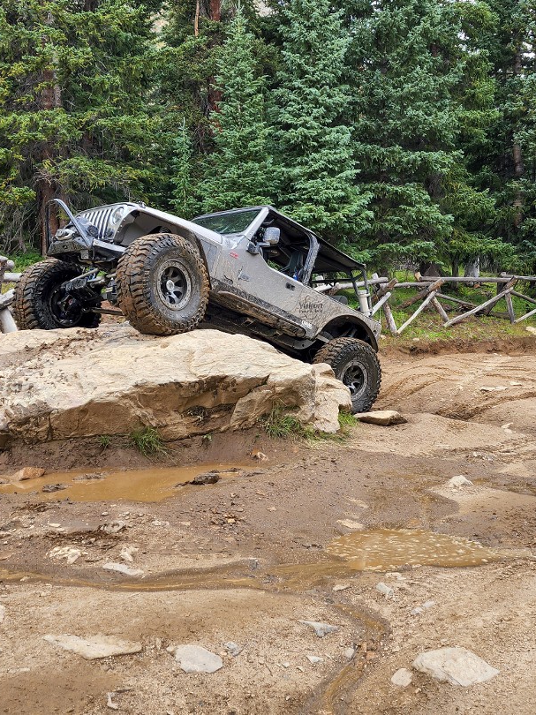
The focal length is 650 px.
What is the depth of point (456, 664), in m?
2.893
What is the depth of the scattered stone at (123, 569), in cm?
375.2
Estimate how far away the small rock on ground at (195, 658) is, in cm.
282.2
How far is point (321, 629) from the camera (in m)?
3.197
